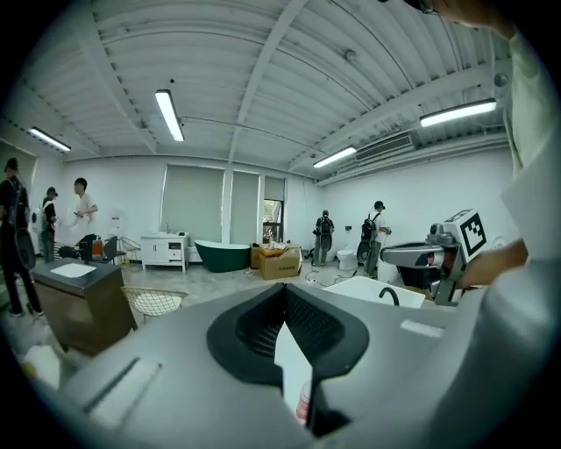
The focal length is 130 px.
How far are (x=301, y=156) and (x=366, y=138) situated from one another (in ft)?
5.053

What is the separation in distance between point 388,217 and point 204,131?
4355mm

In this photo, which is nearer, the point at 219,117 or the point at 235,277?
the point at 219,117

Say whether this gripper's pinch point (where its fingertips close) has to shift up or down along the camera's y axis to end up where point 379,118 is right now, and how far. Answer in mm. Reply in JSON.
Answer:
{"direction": "up", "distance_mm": 1569}

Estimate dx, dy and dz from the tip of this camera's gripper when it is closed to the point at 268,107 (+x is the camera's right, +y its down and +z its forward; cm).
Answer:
(-21.2, -177.9, 146.8)

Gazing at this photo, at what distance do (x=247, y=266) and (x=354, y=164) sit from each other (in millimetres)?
3747

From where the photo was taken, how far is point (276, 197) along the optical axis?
3884 mm

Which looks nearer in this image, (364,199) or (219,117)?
(219,117)

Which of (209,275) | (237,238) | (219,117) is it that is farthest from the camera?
(237,238)

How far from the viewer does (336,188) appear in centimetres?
400.9

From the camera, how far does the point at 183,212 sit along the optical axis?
273.0 centimetres

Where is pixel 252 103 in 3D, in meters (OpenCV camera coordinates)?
(-0.421, -1.725, 1.472)

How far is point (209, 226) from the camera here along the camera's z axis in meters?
3.038

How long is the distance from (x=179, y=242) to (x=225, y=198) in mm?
1498

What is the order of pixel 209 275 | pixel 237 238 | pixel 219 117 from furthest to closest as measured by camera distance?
pixel 237 238 → pixel 209 275 → pixel 219 117

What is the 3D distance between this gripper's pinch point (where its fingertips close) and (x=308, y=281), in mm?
2574

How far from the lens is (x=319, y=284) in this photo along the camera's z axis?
7.455ft

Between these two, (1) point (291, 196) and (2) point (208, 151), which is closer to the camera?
(2) point (208, 151)

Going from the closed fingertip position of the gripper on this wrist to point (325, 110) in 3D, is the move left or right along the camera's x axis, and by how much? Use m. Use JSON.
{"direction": "right", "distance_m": 0.642}

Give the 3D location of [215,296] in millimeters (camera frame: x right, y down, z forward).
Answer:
(-994, 1077, 1691)

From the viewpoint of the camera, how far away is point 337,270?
2.940 metres

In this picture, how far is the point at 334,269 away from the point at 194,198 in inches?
150.81

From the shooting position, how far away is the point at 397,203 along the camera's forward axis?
2453 mm

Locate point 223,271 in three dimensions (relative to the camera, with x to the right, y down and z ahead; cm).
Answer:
(-126.5, 101.1, 259.6)

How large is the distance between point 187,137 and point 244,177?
5.633ft

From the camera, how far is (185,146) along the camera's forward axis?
7.707ft

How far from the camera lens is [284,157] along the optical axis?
3184 millimetres
